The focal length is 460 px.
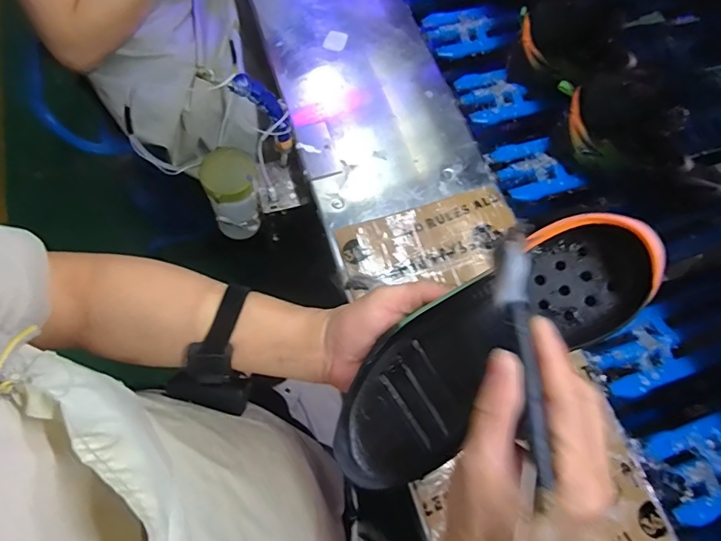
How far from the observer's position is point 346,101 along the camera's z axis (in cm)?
67.4

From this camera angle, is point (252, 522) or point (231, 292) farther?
point (231, 292)

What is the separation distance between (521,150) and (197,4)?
611 millimetres

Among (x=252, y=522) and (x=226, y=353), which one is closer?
(x=252, y=522)

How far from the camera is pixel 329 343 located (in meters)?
0.372

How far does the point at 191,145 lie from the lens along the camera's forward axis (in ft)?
2.756

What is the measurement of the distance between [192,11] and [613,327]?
0.844 metres

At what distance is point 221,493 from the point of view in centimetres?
31.2

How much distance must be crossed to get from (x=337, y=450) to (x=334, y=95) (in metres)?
0.522

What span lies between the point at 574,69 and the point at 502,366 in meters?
0.597

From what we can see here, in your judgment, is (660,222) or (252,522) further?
(660,222)

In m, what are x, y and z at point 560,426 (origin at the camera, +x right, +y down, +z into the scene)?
(0.100, 0.078, 0.229)

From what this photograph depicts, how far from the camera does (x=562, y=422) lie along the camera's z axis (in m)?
0.229

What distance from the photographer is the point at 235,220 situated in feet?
2.144

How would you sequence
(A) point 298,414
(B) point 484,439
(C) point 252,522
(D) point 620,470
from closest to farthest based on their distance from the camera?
(B) point 484,439 → (C) point 252,522 → (D) point 620,470 → (A) point 298,414

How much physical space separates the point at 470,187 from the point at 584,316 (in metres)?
0.336

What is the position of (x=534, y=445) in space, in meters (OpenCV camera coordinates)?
(0.088, 0.089, 0.230)

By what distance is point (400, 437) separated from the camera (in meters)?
0.338

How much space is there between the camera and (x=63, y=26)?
580 mm

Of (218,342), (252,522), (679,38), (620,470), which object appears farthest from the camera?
(679,38)

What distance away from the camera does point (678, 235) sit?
2.107ft

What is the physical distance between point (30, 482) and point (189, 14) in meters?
0.824

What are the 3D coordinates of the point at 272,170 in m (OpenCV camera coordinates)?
(-0.132, -0.149, 0.678)
